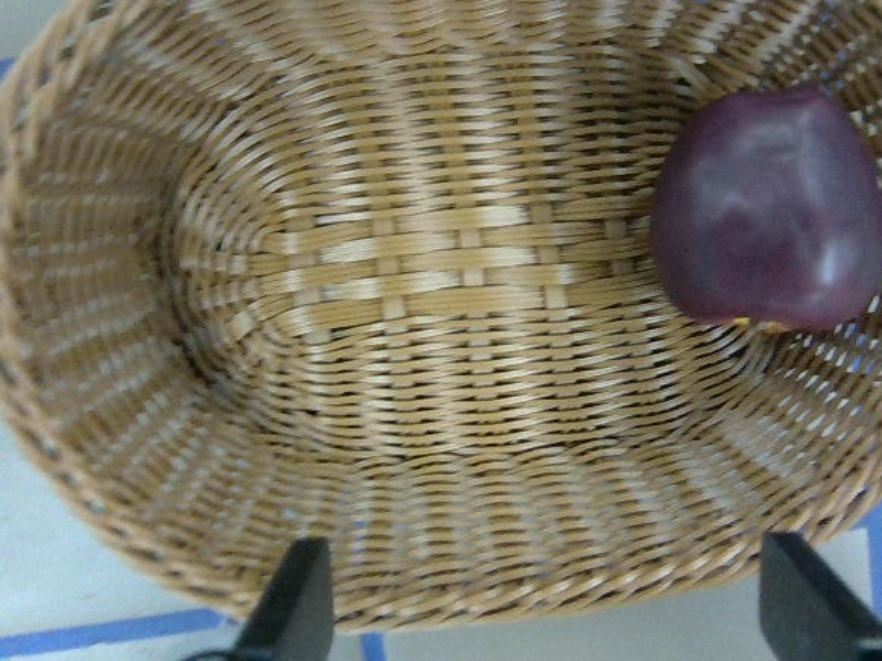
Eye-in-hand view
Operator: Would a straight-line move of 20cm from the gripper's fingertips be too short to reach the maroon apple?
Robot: no
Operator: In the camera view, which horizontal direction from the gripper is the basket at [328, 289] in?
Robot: left
